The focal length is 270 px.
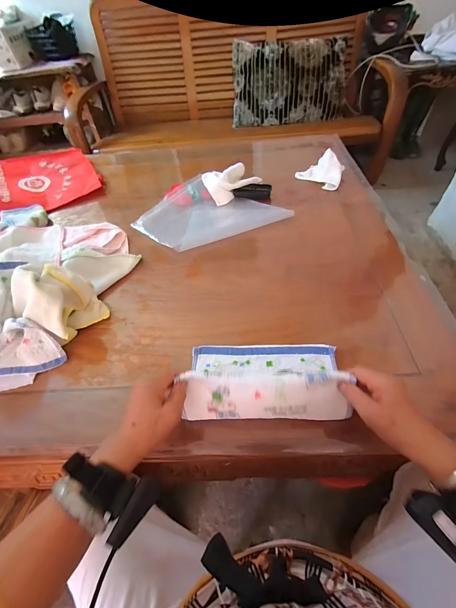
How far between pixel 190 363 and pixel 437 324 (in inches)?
18.52

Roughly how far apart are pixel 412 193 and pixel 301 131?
2.366 feet

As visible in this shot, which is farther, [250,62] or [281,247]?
[250,62]

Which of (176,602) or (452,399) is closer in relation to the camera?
(176,602)

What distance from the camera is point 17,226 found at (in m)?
0.698

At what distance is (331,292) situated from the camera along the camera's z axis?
1.902 feet

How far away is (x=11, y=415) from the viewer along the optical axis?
1.660ft

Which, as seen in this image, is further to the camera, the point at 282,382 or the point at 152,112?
the point at 152,112

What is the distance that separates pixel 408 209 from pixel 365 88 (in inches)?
31.30

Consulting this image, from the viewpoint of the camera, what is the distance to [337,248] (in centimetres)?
65.2

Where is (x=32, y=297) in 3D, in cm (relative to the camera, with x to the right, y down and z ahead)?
(-34.2, -1.2, 47.8)

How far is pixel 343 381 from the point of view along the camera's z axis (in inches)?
14.78

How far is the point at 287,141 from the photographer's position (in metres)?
0.999

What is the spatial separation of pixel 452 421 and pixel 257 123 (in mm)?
1649

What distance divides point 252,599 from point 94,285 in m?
0.572

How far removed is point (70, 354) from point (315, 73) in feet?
5.646

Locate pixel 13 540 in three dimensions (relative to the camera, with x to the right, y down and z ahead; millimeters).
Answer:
(-191, 210, 243)

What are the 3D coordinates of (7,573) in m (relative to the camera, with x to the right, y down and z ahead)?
(-0.180, 0.220, 0.223)

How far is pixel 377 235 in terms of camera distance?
2.155 ft

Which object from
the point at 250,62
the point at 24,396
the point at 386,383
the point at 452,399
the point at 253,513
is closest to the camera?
the point at 386,383

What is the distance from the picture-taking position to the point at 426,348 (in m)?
0.488

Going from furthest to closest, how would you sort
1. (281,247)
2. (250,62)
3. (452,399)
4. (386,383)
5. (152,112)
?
(152,112), (250,62), (281,247), (452,399), (386,383)

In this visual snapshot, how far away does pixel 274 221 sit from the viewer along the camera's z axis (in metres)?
0.732
